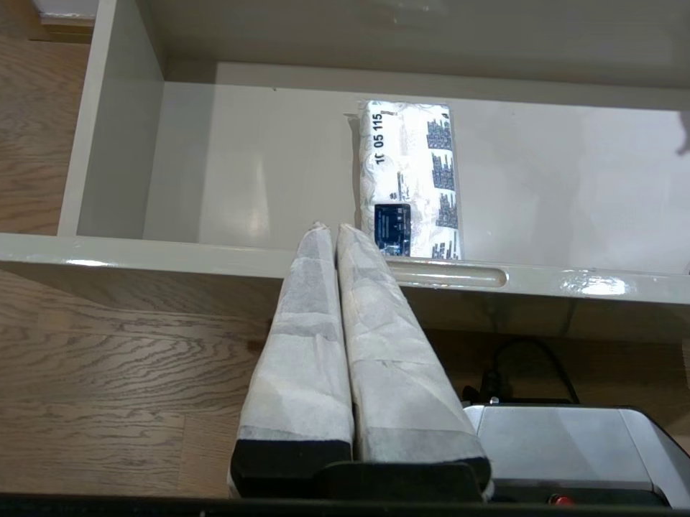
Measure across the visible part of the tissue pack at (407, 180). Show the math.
True size ≈ 10.2 cm
Opposite edges: (360, 183), (457, 177)
Size in the image = √((457 − 360)² + (183 − 177)²) = 97 px
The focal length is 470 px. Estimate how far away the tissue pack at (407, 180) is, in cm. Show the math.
Depth = focal length × true size ÷ size in the image = 470 × 10.2 ÷ 97 = 49.4 cm
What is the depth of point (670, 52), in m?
0.498
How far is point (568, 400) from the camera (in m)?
0.854
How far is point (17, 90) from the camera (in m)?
1.006
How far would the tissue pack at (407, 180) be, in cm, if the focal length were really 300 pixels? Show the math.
Depth = focal length × true size ÷ size in the image = 300 × 10.2 ÷ 97 = 31.5 cm
